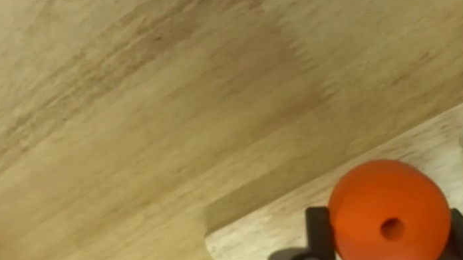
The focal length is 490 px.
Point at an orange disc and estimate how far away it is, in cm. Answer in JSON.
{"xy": [377, 194], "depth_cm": 14.7}
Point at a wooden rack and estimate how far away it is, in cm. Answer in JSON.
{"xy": [258, 228], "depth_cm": 18.9}
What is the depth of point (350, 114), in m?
0.193
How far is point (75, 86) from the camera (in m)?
0.191
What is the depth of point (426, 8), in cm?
18.5
